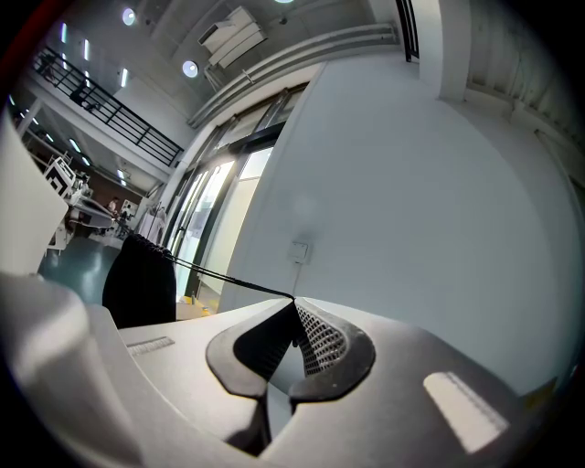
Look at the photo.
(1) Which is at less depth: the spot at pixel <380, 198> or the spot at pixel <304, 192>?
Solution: The spot at pixel <380, 198>
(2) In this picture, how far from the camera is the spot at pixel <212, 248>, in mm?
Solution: 1449 millimeters
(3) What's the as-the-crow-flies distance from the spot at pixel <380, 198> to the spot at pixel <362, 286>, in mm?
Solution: 333 millimeters
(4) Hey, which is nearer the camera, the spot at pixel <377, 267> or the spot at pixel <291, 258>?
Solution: The spot at pixel <377, 267>
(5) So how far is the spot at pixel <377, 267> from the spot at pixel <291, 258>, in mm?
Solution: 325 millimeters
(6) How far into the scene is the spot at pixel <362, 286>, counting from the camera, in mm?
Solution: 409 millimeters
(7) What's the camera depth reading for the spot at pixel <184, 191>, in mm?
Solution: 2646 millimeters
